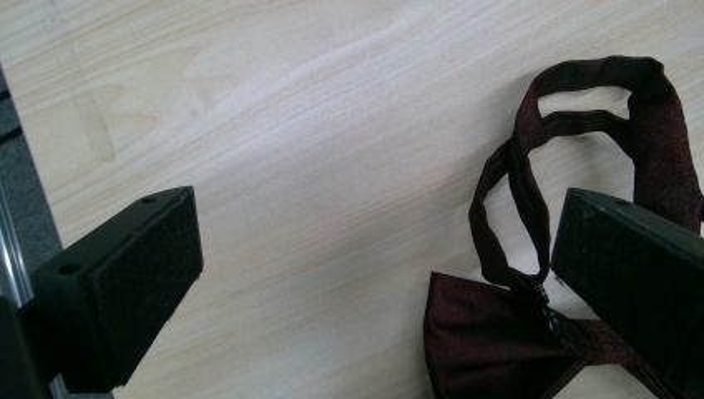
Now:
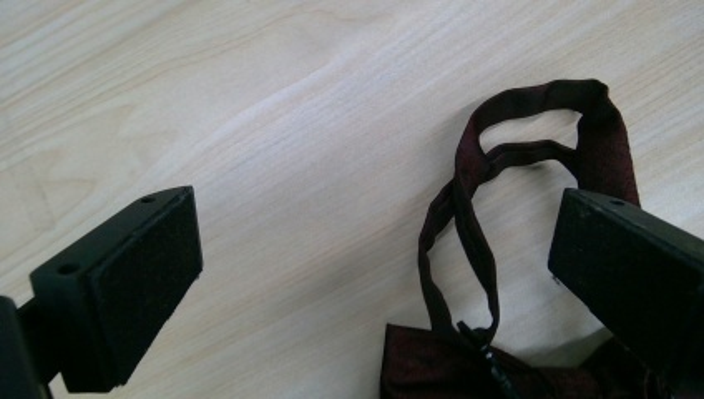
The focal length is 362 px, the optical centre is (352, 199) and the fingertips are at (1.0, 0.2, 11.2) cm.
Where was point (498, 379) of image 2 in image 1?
[547, 316]
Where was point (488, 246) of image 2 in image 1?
[544, 202]
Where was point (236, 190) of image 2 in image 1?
[296, 136]
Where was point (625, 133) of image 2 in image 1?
[680, 107]
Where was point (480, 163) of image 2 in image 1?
[537, 126]
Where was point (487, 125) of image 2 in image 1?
[542, 94]
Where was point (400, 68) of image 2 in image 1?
[462, 35]
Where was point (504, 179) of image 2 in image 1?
[552, 147]
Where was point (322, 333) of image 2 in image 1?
[369, 276]
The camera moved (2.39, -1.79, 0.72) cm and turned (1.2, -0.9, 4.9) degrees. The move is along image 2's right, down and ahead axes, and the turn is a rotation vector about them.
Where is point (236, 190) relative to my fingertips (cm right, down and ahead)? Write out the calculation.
Match in image 1: (296, 136)
Lens distortion: small
Without the rotation = (296, 136) rotated by (-1.2, 0.9, -4.9) degrees = (297, 149)
Disparity in x = 297 − 236 = 61 px
Pixels from centre = 297 − 352 = -55 px
Depth = (focal length × move right − pixels from centre × move ahead) / disparity = (362 × 2.39 − (-55) × 0.72) / 61 = (865.18 − (-39.6)) / 61 = 904.78 / 61 = 14.8 cm
Right of the camera = (x − centre x) × depth / focal length = (236 − 352) × 14.8 / 362 = -4.7 cm
Down from the camera = (y − centre y) × depth / focal length = (190 − 199) × 14.8 / 362 = -0.4 cm
From the fingertips = (right, down, depth) − fingertips = (-4.7, -0.4, 14.8) − (1.0, 0.2, 11.2) = (-5.7, -0.6, 3.6) cm
Would the fingertips close on that exact spot? no
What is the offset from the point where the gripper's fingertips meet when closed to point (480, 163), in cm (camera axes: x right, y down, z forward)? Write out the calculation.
Match in image 1: (537, 126)
Lens distortion: small
Without the rotation = (537, 126) rotated by (-1.2, 0.9, -4.9) degrees = (537, 117)
Disparity in x = 537 − 480 = 57 px
Pixels from centre = 537 − 352 = 185 px
Depth = (focal length × move right − pixels from centre × move ahead) / disparity = (362 × 2.39 − 185 × 0.72) / 57 = (865.18 − 133.2) / 57 = 731.98 / 57 = 12.8 cm
Right of the camera = (x − centre x) × depth / focal length = (480 − 352) × 12.8 / 362 = 4.5 cm
Down from the camera = (y − centre y) × depth / focal length = (163 − 199) × 12.8 / 362 = -1.3 cm
From the fingertips = (right, down, depth) − fingertips = (4.5, -1.3, 12.8) − (1.0, 0.2, 11.2) = (3.5, -1.5, 1.6) cm
Would the fingertips close on that exact spot? no
